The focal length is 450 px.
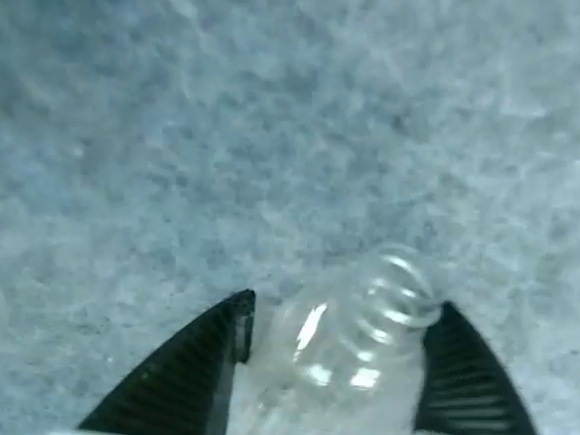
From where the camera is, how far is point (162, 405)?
85 mm

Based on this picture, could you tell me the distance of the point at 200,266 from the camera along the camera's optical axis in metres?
0.114

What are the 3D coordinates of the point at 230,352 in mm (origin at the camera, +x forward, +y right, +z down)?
(104, -14, 31)

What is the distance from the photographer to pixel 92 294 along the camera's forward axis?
121 millimetres

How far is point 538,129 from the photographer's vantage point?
8.9 centimetres

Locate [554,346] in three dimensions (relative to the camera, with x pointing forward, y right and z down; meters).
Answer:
(0.120, 0.072, 0.035)

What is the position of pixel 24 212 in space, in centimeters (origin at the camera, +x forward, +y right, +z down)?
(10.8, -6.3, -0.1)

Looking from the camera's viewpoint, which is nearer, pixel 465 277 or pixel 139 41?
pixel 139 41

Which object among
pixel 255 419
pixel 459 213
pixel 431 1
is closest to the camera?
pixel 431 1

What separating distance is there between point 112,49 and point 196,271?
0.054 m

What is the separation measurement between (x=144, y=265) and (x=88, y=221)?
1.7 cm

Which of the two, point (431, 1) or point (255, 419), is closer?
point (431, 1)

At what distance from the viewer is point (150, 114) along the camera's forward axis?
0.094 m

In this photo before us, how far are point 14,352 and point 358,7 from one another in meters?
0.133

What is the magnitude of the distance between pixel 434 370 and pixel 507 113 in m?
0.055

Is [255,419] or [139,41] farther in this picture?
[255,419]

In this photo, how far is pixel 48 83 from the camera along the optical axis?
0.092 m

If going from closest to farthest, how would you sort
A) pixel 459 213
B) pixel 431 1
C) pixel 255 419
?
pixel 431 1 → pixel 459 213 → pixel 255 419

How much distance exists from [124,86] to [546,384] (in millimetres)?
136

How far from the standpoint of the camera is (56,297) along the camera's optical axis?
0.122m

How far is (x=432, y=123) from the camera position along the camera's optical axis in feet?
0.297

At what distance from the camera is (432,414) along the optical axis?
85mm

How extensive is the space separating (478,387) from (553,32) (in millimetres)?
68
